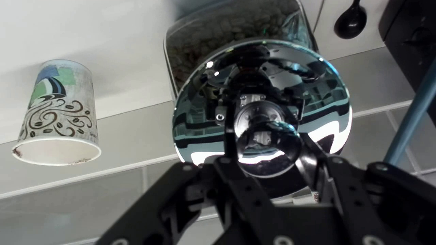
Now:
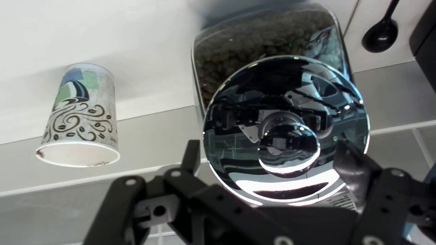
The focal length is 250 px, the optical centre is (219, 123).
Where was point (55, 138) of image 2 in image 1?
[31, 135]
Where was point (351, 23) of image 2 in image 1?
[322, 11]
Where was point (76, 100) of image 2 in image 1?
[52, 97]
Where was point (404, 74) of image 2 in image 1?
[376, 59]
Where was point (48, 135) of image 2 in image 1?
[24, 133]
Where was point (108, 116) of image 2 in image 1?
[87, 111]
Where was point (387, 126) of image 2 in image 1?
[362, 110]
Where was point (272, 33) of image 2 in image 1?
[240, 20]
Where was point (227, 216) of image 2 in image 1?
on the gripper
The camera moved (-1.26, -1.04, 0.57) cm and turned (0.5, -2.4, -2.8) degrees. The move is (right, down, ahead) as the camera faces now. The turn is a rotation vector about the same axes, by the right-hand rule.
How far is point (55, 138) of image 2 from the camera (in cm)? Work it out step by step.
In image 1: (31, 135)
Lens distortion: small
With the camera's turn undone = (31, 135) rotated by (-0.5, 2.4, 2.8) degrees = (46, 128)
Shift in y = 128 − 138 = -10 px
Pixels from centre = 128 − 123 = 5 px
Depth = (focal length × move down − pixels from centre × move ahead) / shift = (250 × (-1.04) − 5 × 0.57) / (-10) = (-260 − 2.85) / (-10) = -262.85 / (-10) = 26.3 cm
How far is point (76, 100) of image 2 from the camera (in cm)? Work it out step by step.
In image 1: (52, 97)
Lens distortion: small
With the camera's turn undone = (52, 97) rotated by (-0.5, 2.4, 2.8) degrees = (68, 92)
Shift in x = 68 − 76 = -8 px, too small to triangulate
Depth by eye ≈ 28.7 cm
